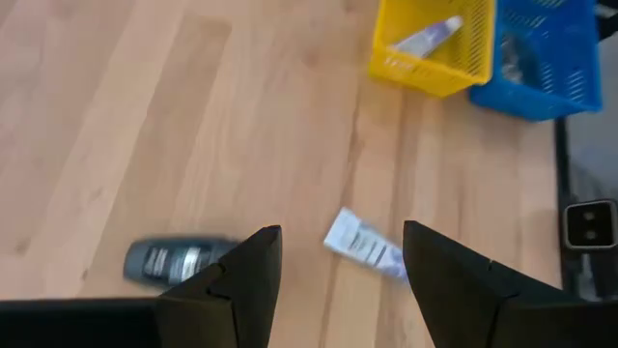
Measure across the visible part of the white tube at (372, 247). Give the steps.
True size ≈ 2.9 cm
Edge pixels: (364, 264), (380, 233)
Size in the image = √((380 - 364)² + (264 - 233)²) = 35 px
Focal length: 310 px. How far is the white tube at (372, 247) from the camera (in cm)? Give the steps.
Distance from the camera = focal length · true size / size in the image = 310 · 2.9 / 35 = 25.7 cm
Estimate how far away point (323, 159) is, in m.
0.294
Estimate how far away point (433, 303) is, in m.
0.084
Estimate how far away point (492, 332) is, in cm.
6.1
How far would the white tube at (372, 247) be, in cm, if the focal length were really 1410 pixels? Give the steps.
Distance from the camera = focal length · true size / size in the image = 1410 · 2.9 / 35 = 116.8 cm
